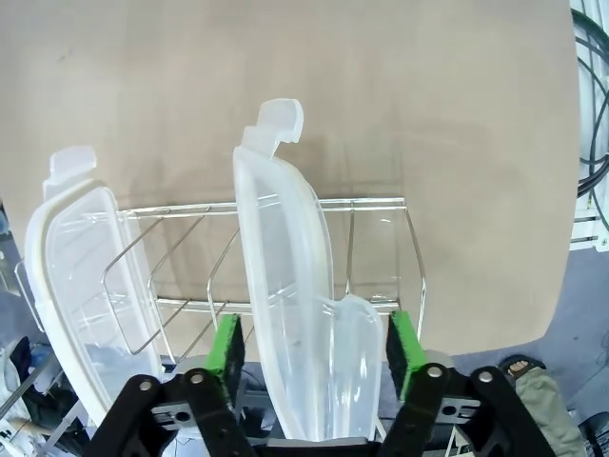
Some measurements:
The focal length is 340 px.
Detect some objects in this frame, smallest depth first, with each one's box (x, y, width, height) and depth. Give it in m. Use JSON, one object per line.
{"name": "metal wire dish rack", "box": [90, 197, 336, 167], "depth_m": 0.291}
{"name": "black cable", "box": [578, 58, 31, 140], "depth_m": 0.316}

